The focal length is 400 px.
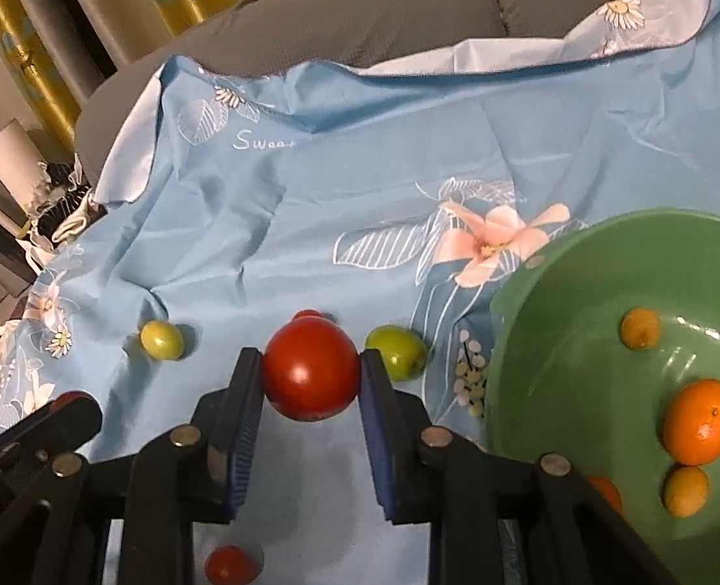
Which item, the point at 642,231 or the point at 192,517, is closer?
the point at 192,517

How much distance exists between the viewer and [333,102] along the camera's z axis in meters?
0.485

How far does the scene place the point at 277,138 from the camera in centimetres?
53.7

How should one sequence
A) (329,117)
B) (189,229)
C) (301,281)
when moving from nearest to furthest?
(301,281) → (189,229) → (329,117)

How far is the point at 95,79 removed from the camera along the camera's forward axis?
0.846m

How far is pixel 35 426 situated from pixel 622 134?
1.583ft

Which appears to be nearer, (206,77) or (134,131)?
(206,77)

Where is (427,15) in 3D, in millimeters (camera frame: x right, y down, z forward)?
(102, -366, 437)

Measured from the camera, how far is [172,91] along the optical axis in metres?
0.498

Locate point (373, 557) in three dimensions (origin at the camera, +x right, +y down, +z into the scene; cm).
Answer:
(1.2, 14.4, 18.3)

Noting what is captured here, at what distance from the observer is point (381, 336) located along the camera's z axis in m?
0.247

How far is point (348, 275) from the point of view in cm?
30.8

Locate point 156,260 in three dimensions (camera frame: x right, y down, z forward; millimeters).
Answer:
(-243, -35, 434)

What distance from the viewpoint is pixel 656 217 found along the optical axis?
172 mm

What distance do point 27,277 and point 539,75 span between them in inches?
64.02

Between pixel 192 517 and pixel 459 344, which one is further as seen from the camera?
pixel 459 344

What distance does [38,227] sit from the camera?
565mm

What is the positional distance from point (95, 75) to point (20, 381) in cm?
96.3

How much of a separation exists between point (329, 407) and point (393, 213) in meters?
0.267

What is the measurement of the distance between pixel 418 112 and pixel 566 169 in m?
0.237

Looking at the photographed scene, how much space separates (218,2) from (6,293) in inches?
68.76

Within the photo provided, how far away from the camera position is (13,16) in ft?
1.968

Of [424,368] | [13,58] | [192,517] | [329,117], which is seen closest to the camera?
[192,517]
